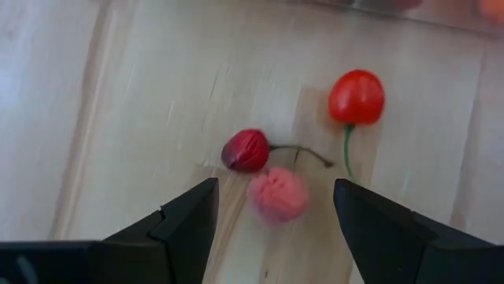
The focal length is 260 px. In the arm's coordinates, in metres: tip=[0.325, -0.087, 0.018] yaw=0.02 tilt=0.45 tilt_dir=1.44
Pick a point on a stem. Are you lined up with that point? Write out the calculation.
Stem: at (327, 164)
Going straight down, the gripper lands at: (277, 189)
Gap right in the image ≈ 0.027 m
Gap up in the image ≈ 0.010 m
Image right, in the arm's axes = (cos(yaw), sin(yaw)) = (cos(0.02), sin(0.02)) = (1.000, 0.020)
Image up, in the arm's axes = (-sin(yaw), cos(yaw)) = (-0.020, 1.000)
Move = gap right × image right + gap up × image up = 0.027 × (1.000, 0.020) + 0.010 × (-0.020, 1.000) = (0.027, 0.011) m
Goal = tip + move = (0.325, -0.087) + (0.027, 0.011) = (0.352, -0.076) m
Distance to move = √(0.027² + 0.011²) = 0.029 m
Lined up (within 0.02 m)? 0.029 ≥ 0.02, so no
